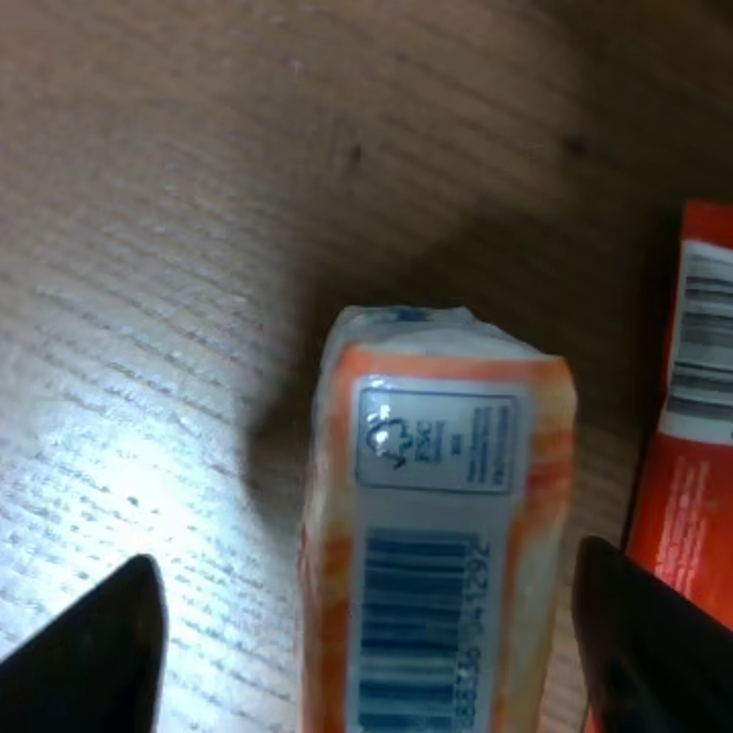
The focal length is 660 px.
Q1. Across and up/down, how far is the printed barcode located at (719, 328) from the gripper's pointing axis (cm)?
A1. 6.1 cm right and 3.1 cm up

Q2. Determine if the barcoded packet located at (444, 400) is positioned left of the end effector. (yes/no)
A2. no

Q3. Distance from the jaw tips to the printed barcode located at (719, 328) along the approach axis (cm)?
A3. 3.0 cm

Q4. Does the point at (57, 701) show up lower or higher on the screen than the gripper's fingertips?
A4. lower

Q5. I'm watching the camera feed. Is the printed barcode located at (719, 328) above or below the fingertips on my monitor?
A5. above

